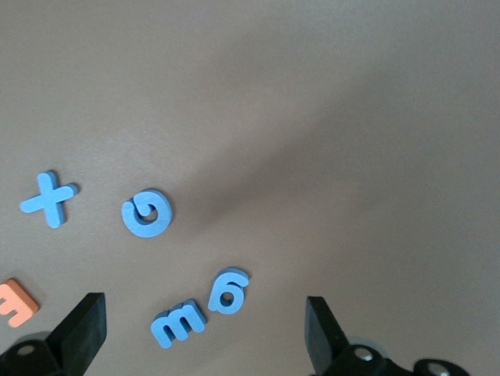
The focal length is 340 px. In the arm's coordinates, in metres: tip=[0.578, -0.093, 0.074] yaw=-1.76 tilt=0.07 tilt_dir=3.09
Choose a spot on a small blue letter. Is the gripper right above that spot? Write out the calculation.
Small blue letter: pixel (231, 280)
Spot straight below the gripper: (211, 253)
Error right in the picture ≈ 0.014 m
Error up in the picture ≈ -0.019 m
Picture right, in the arm's axes = (cos(yaw), sin(yaw)) = (cos(-1.76), sin(-1.76)) = (-0.188, -0.982)
Picture up, in the arm's axes = (-sin(yaw), cos(yaw)) = (0.982, -0.188)
Move = error right × picture right + error up × picture up = 0.014 × (-0.188, -0.982) + (-0.019) × (0.982, -0.188) = (-0.021, -0.010) m
New position = tip + move = (0.578, -0.093) + (-0.021, -0.010) = (0.557, -0.103) m
Length of the move = √((-0.021)² + (-0.010)²) = 0.023 m
Lined up (within 0.02 m)? 0.023 ≥ 0.02, so no
